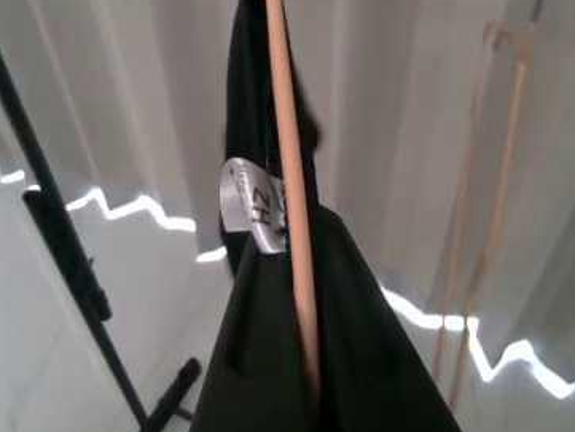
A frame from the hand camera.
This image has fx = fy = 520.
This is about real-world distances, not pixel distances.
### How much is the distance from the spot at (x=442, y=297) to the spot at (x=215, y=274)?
I get 2.0 feet.

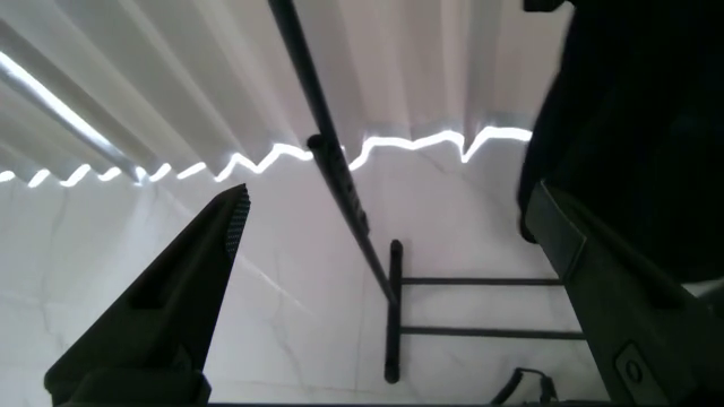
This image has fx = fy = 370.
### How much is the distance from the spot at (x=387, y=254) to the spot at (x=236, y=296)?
I get 1.6 feet.

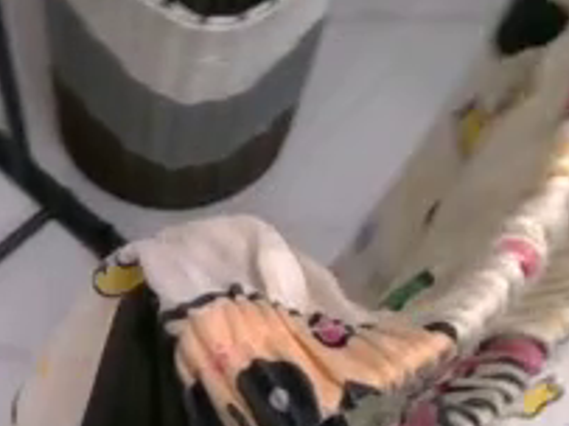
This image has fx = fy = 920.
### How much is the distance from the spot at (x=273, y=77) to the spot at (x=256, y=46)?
I get 0.4 feet.

